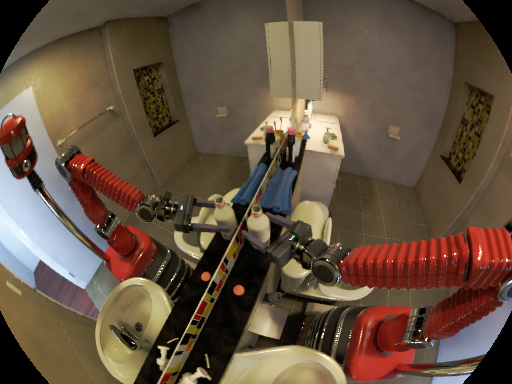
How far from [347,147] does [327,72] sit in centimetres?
105.8

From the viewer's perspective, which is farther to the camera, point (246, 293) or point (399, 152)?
point (399, 152)

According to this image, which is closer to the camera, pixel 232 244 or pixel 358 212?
pixel 232 244

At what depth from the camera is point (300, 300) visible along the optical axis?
119.2 cm

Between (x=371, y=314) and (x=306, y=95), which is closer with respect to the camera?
(x=371, y=314)

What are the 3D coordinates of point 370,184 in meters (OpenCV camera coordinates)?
(1.685, -0.110, 2.108)

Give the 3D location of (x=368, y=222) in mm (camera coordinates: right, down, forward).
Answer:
(1313, 356, 1661)

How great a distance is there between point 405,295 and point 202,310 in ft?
5.988

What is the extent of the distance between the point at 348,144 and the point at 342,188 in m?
0.622

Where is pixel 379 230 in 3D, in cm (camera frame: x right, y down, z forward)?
(141.7, 44.2, 155.7)

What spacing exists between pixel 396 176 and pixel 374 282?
106.17 inches

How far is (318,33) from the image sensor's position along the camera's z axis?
2.393ft

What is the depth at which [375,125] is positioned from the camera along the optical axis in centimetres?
170.6

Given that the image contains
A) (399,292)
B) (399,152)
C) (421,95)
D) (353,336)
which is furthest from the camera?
(399,152)

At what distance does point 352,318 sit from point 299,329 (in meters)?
0.702

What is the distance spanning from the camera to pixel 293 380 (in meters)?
0.349

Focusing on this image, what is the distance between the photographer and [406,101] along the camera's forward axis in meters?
1.290

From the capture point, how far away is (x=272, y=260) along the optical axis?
40.1cm

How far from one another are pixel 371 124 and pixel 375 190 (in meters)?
0.923

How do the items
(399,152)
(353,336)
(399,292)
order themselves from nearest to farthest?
(353,336) < (399,292) < (399,152)

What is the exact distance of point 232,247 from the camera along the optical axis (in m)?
0.511

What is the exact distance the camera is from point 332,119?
69.74 inches

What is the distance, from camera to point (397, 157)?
1818 mm
